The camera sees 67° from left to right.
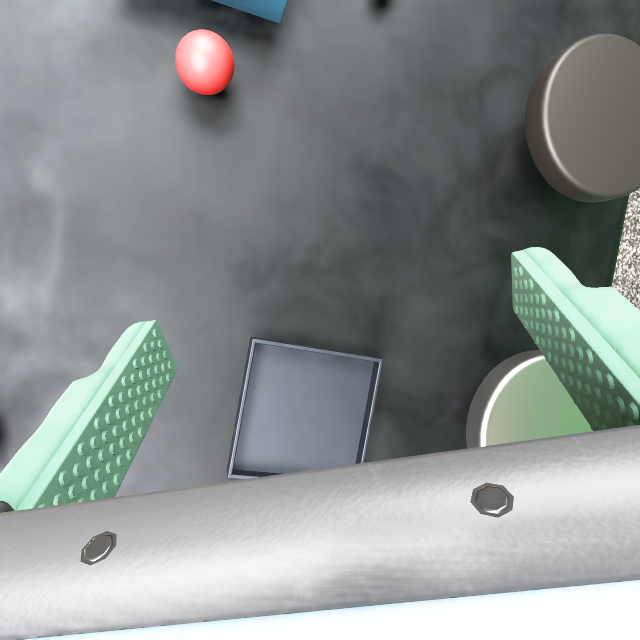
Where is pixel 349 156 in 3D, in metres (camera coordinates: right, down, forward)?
(0.021, -0.117, 0.343)

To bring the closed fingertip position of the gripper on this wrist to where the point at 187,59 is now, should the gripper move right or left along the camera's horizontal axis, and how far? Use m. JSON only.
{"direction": "left", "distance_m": 0.082}

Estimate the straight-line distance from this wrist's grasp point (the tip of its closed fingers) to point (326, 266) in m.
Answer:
0.195

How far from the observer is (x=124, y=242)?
0.309m

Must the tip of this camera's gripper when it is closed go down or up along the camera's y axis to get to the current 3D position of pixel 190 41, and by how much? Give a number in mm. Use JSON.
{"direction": "up", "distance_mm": 162}

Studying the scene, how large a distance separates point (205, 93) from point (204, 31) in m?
0.034

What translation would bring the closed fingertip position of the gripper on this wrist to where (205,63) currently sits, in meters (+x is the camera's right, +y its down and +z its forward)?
(-0.071, -0.150, 0.131)

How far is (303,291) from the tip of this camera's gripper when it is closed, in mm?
190

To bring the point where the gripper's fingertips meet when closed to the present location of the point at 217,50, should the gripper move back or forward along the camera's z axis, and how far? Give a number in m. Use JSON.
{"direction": "forward", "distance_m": 0.132}

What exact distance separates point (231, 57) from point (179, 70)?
0.033 metres

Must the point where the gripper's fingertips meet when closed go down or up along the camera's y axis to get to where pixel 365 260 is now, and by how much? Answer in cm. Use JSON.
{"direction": "up", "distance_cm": 4.2}

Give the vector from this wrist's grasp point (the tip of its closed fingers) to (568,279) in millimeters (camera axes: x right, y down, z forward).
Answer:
(58, -8, -33)

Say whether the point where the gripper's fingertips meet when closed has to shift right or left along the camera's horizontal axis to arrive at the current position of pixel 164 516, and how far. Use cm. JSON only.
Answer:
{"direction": "left", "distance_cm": 2.5}

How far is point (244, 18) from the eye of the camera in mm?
319

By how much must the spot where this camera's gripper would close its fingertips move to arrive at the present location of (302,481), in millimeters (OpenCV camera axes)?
(-6, 24, -88)

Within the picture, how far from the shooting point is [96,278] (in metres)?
0.306

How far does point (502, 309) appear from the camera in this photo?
38.3cm

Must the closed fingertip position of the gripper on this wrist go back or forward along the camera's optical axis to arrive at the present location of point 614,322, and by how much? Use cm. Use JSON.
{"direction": "back", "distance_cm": 5.3}

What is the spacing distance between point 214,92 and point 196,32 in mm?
33

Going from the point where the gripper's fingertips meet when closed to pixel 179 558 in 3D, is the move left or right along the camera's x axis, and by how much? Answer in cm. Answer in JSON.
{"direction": "left", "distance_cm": 2.1}
